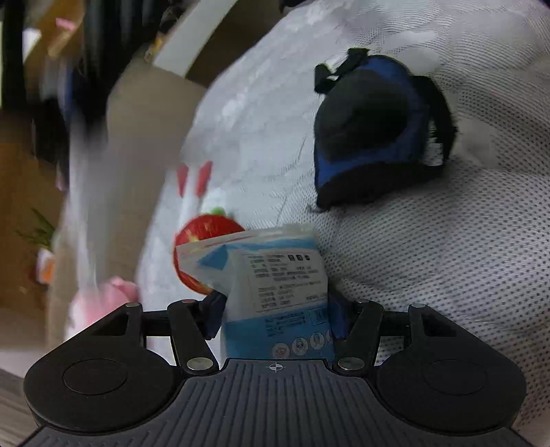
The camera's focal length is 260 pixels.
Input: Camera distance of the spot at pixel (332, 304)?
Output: around 11.9 centimetres
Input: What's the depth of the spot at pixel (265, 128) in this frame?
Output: around 30.6 centimetres
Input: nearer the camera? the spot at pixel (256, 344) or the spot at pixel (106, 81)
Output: the spot at pixel (106, 81)
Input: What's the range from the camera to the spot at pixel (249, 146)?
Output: around 32.6 centimetres
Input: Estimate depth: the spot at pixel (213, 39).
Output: around 137.3 centimetres
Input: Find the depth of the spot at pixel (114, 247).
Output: around 75.9 centimetres
